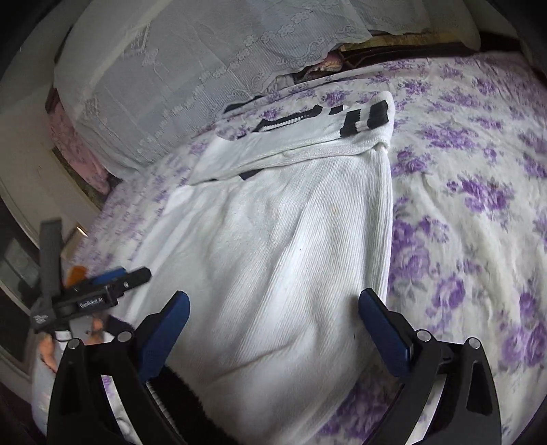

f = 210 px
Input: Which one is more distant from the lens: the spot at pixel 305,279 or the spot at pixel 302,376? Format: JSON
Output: {"result": "spot at pixel 305,279"}
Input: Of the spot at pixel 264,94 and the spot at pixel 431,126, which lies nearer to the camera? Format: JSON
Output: {"result": "spot at pixel 431,126"}
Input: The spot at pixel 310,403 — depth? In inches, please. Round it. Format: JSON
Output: {"result_in": 3}
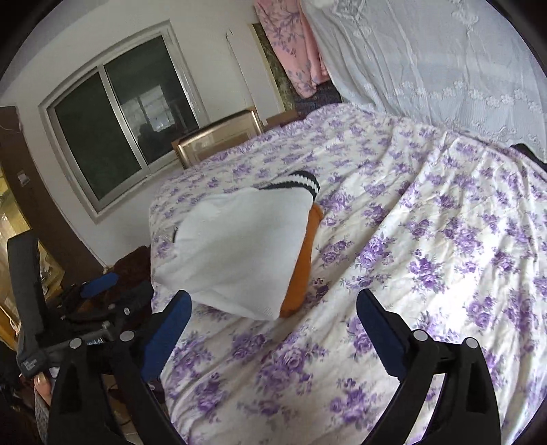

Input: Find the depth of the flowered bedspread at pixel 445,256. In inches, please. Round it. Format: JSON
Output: {"result_in": 8}
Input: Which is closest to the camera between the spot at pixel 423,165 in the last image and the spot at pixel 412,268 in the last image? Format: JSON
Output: {"result": "spot at pixel 412,268 in the last image"}
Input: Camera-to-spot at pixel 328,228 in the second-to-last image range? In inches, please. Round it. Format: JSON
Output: {"result_in": 6}
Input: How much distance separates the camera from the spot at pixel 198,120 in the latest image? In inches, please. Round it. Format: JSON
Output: {"result_in": 55}
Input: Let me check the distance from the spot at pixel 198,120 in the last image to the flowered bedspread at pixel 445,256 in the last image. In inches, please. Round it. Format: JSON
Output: {"result_in": 67}
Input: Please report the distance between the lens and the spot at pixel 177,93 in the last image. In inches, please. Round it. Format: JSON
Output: {"result_in": 48}
